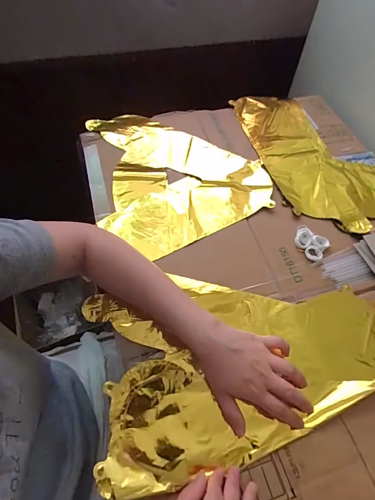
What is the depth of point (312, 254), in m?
0.47
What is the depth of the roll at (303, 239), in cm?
48.6
